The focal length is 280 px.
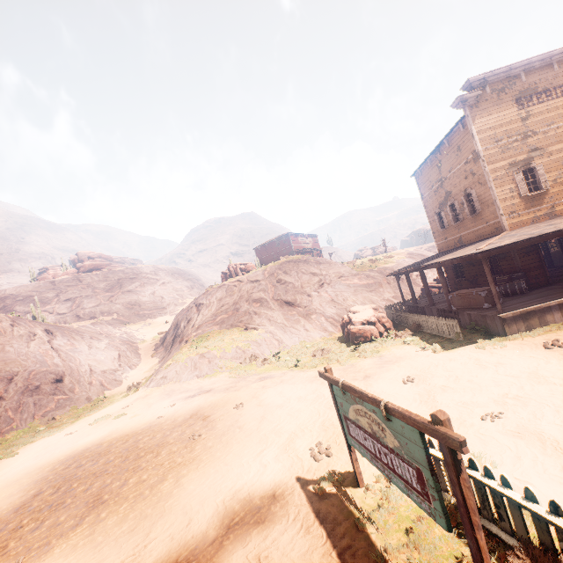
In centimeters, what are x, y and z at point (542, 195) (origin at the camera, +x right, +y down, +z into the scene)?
(1402, -461, 1513)

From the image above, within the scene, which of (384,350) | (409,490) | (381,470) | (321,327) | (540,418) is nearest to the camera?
(409,490)

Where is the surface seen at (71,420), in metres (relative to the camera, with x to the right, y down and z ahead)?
(-13.87, 9.22, 18.61)

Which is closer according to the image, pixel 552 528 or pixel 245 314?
pixel 552 528

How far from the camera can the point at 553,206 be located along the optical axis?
49.3ft

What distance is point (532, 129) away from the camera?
1531cm

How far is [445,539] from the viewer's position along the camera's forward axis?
401 centimetres

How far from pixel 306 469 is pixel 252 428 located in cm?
345

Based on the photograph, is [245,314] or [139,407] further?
[245,314]

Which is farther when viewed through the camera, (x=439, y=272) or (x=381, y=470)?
(x=439, y=272)

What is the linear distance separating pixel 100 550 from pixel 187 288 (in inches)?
2332

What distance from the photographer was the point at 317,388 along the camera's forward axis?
11.7 metres

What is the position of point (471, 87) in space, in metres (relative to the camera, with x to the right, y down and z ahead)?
(10.61, -10.80, 15.68)

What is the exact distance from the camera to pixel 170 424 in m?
12.4

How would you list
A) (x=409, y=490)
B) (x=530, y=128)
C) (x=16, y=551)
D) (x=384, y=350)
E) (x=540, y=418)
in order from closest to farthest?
1. (x=409, y=490)
2. (x=540, y=418)
3. (x=16, y=551)
4. (x=384, y=350)
5. (x=530, y=128)

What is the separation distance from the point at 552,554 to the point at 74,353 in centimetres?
3239

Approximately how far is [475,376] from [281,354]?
1403cm

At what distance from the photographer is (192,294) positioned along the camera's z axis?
61.1 m

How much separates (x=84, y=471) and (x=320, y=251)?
4474cm

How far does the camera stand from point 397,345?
14.6 meters

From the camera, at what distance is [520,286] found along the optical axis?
559 inches

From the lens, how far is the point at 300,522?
5004 mm

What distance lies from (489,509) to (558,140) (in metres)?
19.6
